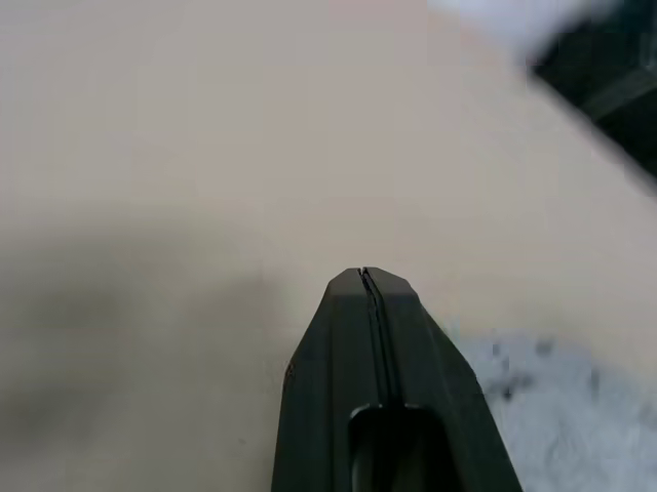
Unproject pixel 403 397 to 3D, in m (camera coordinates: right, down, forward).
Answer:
(0.011, 0.021, 0.058)

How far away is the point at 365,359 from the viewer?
0.062 meters

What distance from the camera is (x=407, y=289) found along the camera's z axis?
78 mm

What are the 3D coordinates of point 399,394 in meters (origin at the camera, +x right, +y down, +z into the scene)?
(0.011, 0.021, 0.058)

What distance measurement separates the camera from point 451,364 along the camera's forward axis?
64 millimetres

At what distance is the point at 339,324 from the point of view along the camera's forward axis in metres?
0.068

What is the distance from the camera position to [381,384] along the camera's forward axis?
2.33 inches

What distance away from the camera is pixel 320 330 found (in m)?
0.070

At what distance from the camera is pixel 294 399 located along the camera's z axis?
0.194 feet

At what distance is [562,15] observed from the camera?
0.906m

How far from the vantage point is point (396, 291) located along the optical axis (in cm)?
7.7
